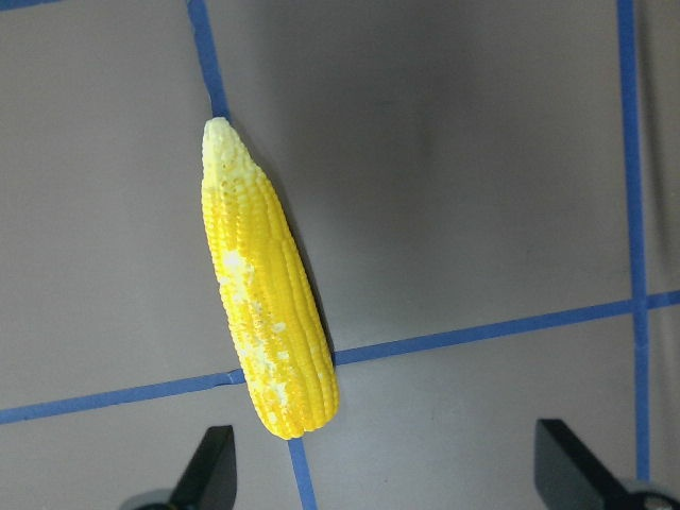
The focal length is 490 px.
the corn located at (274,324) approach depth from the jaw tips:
10.9 cm
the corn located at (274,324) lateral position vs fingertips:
5.0 cm left
